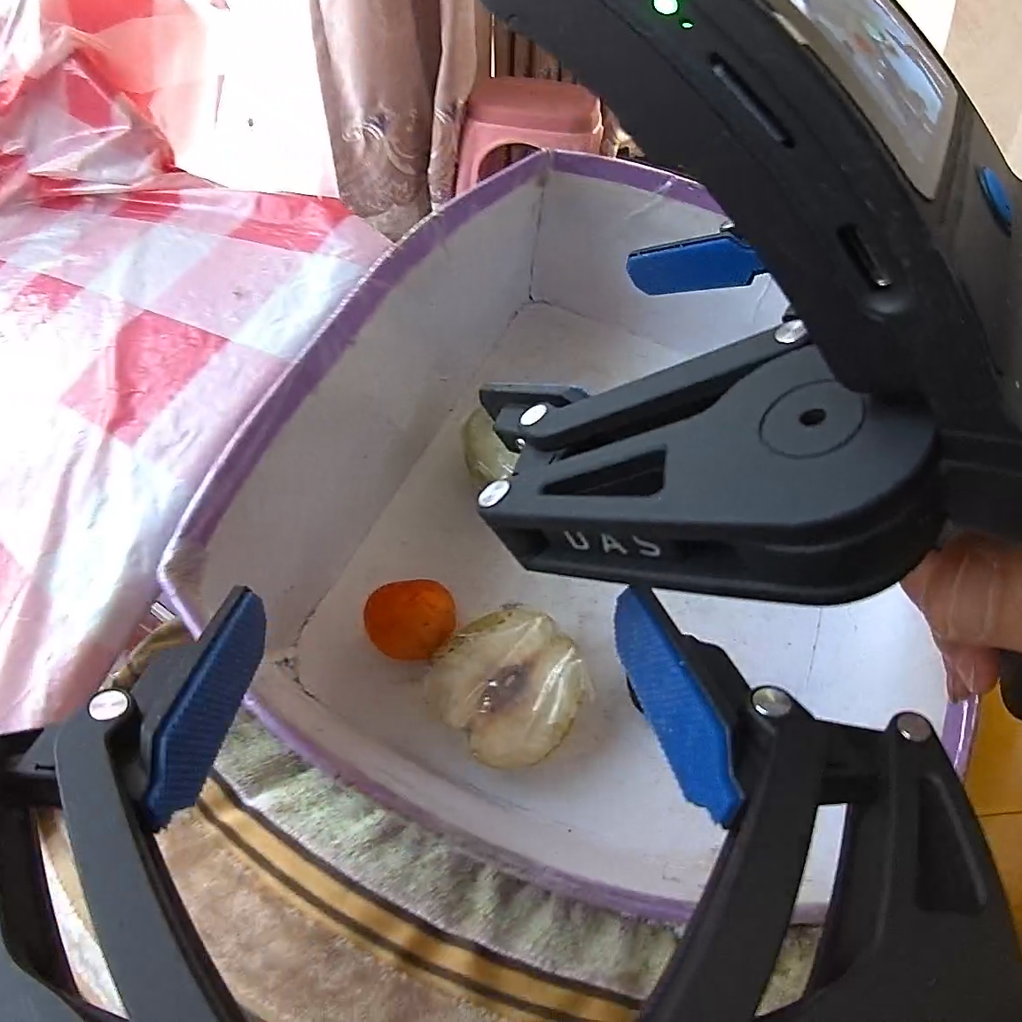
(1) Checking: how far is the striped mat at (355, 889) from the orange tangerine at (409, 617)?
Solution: About 0.121 m
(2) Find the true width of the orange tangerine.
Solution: About 0.038 m
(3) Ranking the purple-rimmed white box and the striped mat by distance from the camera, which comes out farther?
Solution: The purple-rimmed white box
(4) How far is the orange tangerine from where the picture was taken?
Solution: About 0.214 m
